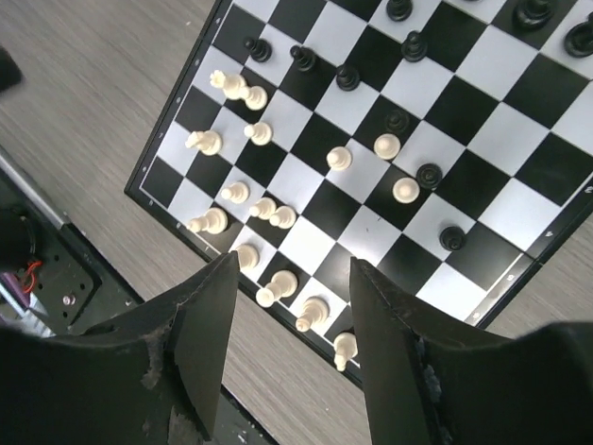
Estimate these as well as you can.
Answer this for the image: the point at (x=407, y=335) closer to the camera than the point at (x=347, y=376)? Yes.
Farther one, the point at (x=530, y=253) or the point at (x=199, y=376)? The point at (x=530, y=253).
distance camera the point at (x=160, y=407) 7.0 cm.
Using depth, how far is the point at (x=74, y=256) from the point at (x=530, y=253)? 37.6 cm.
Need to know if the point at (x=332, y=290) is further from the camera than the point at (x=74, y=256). No.
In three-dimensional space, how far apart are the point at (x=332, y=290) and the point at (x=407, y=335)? 18.8 cm.
